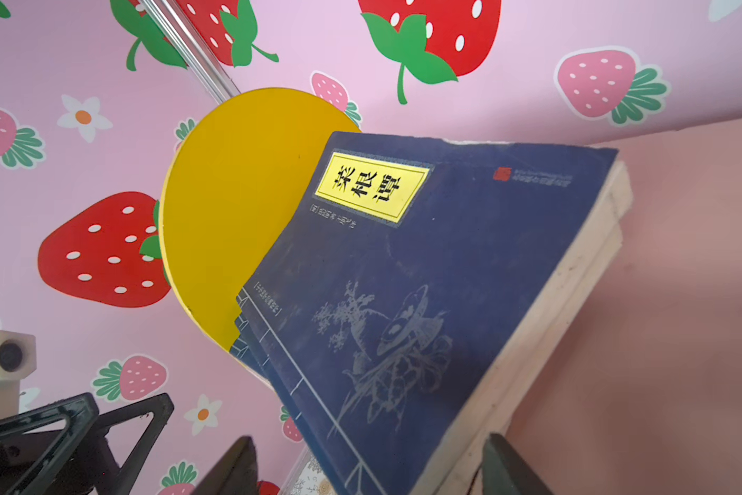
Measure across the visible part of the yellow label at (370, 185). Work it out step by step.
Physical size ~ 3.0 cm
Edges: (362, 212), (379, 160)
Apparent size = sqrt((379 - 362)**2 + (212 - 160)**2) = 55 px
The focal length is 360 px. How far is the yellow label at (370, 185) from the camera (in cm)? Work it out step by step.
Distance from the camera = focal length * physical size / apparent size = 360 * 3.0 / 55 = 19.6 cm
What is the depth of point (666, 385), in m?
0.114
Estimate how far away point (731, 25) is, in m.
0.275
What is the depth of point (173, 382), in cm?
59.8
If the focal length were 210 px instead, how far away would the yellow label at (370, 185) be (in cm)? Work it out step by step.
Distance from the camera = focal length * physical size / apparent size = 210 * 3.0 / 55 = 11.5 cm
